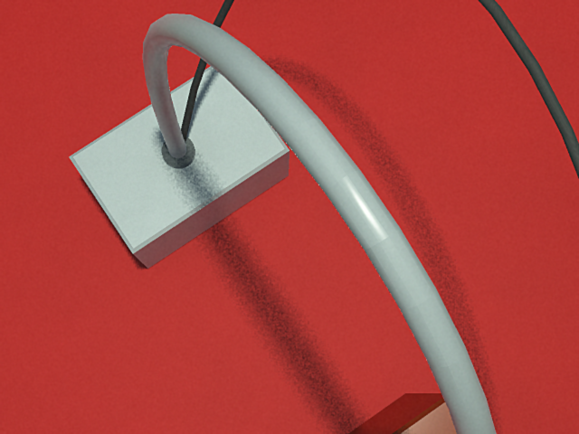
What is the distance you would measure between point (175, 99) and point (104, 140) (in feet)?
0.153

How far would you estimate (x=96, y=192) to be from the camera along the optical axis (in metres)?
0.533

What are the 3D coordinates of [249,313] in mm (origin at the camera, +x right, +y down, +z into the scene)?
(-25, 60, 589)

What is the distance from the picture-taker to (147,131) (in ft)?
1.771

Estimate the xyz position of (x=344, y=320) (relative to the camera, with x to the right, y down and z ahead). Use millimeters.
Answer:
(34, 64, 589)

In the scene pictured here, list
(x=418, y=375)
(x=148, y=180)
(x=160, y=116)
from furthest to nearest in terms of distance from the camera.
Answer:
(x=418, y=375) > (x=148, y=180) > (x=160, y=116)

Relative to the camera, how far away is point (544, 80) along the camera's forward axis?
30.9 cm

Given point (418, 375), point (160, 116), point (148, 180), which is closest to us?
point (160, 116)

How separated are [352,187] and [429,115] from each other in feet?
1.324

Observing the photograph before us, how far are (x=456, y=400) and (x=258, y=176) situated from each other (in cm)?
32.6

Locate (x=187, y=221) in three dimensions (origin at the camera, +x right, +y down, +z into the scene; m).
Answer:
(-0.058, 0.002, 0.540)

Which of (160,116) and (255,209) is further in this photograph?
(255,209)

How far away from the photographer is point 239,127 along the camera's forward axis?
54.1 centimetres

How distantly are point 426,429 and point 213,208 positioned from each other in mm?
193

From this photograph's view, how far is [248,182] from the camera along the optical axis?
548 mm

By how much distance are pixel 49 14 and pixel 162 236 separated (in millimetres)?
188

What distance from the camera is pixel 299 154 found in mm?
228

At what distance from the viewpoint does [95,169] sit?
0.535 meters

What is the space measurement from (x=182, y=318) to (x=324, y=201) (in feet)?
0.378

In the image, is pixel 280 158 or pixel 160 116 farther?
pixel 280 158

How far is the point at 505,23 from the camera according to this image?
1.032 feet

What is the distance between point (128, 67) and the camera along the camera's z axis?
617 mm
